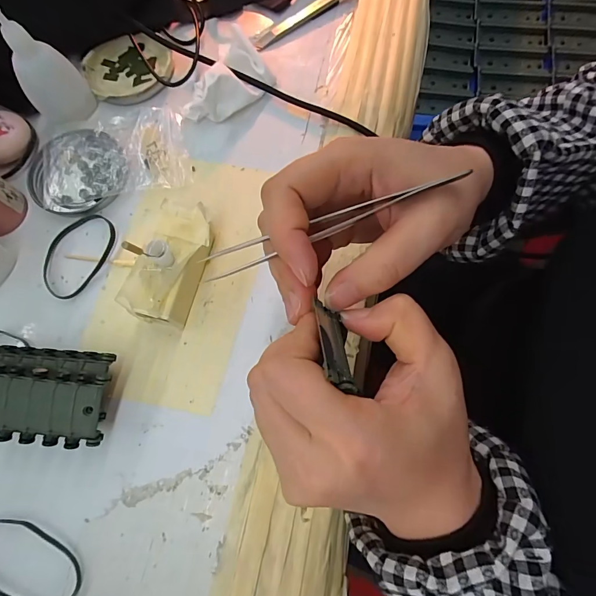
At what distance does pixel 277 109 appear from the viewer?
12.51 inches

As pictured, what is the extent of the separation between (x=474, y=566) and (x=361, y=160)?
17.5 centimetres

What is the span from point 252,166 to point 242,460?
22.4 cm

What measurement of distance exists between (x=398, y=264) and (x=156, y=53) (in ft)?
1.089

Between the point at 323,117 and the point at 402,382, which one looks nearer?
the point at 402,382

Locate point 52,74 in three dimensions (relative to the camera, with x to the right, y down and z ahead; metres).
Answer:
(-0.193, -0.177, 0.281)

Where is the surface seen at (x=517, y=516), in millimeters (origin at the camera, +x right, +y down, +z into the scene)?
(91, 91, 160)

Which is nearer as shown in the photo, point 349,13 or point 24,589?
point 24,589

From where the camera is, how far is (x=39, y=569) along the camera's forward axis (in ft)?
0.735

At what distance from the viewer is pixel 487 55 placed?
0.532m

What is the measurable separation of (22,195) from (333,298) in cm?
28.7

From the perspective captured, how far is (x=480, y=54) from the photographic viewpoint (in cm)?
53.0

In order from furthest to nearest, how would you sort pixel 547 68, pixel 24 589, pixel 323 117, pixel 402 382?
pixel 547 68
pixel 323 117
pixel 24 589
pixel 402 382

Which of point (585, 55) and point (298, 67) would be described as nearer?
point (298, 67)

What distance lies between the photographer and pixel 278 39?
1.101 ft

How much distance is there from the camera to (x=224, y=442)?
0.245m

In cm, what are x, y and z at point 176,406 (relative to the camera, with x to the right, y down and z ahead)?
(-8.3, 7.3, 25.3)

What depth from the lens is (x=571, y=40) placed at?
52.8 cm

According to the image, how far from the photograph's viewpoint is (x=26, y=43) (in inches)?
10.17

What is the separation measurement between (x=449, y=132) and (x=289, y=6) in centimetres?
24.1

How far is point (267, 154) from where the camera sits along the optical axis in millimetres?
310

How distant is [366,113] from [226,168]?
125 mm

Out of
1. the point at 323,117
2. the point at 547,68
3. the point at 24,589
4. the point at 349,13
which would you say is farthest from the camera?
the point at 547,68
